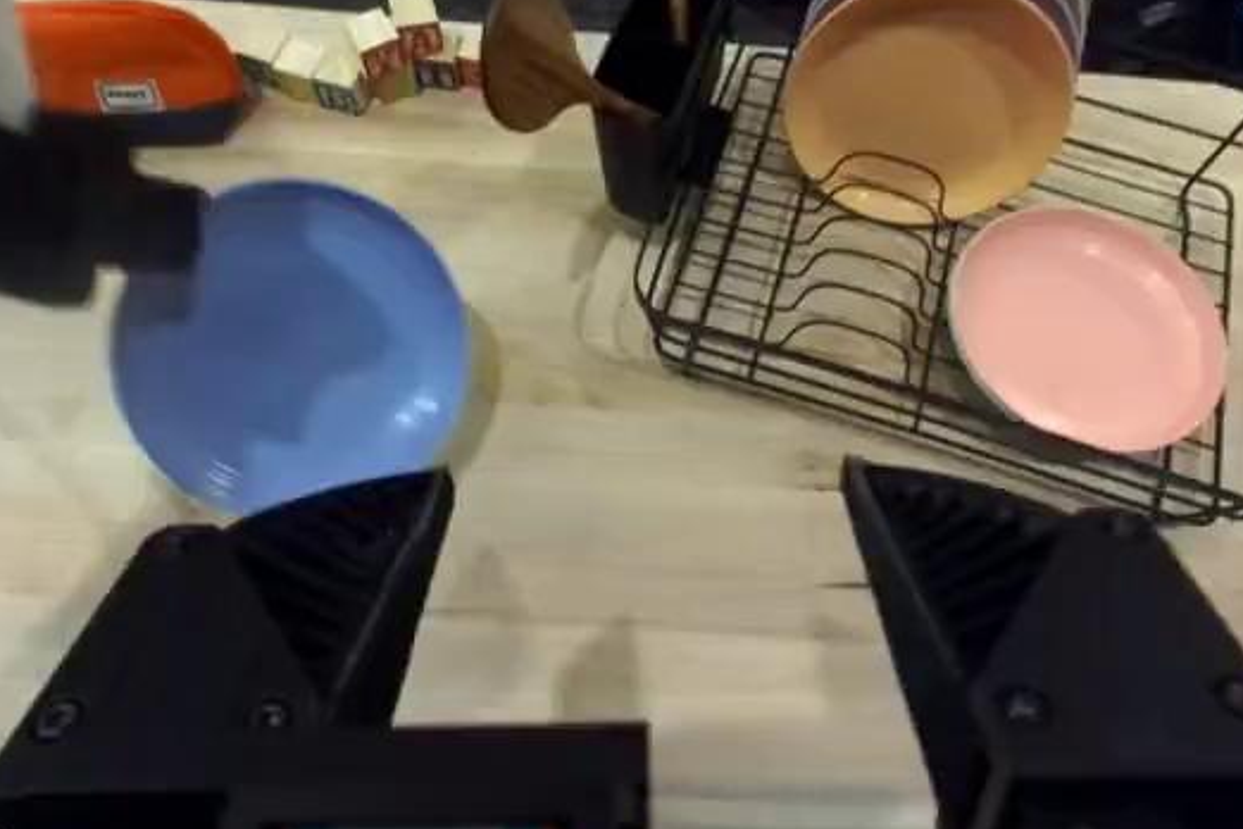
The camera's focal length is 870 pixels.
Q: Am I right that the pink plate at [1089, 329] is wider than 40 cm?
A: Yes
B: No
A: B
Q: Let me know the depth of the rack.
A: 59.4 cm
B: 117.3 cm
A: A
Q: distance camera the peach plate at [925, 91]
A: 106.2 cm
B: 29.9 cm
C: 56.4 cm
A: C
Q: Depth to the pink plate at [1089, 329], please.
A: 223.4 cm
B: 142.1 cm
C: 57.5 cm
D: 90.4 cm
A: C
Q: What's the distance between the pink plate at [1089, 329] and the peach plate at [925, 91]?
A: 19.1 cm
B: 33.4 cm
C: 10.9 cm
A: A
